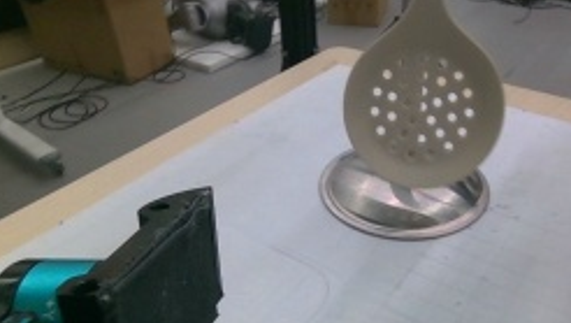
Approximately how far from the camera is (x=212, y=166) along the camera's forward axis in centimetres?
48.8

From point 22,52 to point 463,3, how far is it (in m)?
2.467

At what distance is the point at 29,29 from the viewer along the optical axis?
250.7cm

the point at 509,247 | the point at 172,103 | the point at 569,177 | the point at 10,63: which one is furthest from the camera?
the point at 10,63

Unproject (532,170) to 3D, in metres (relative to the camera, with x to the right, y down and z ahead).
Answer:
(0.231, 0.008, 0.443)

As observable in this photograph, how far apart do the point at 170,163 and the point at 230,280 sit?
17.2 cm

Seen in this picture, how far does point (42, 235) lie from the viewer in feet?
1.388

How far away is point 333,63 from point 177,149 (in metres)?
0.286

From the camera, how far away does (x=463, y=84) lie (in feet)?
0.998

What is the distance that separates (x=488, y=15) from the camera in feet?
9.672

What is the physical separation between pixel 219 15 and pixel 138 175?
2153 millimetres

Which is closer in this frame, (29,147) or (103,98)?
(29,147)

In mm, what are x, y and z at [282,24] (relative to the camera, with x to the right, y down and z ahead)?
(-3, -392, 1495)

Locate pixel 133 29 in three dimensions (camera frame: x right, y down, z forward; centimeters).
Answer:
(-61.2, -54.2, 223.7)

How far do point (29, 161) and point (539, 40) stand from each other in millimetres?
2411

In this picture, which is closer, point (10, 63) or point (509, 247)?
point (509, 247)

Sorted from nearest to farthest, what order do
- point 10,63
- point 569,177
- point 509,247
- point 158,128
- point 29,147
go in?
point 509,247
point 569,177
point 29,147
point 158,128
point 10,63

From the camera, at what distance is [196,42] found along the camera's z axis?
2.565 meters

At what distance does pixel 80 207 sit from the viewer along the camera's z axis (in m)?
0.454

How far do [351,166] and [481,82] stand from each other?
0.183 meters

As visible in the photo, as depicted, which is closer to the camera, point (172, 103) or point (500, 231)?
point (500, 231)

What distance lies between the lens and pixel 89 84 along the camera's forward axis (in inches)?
91.03

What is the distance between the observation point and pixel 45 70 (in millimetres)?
2470
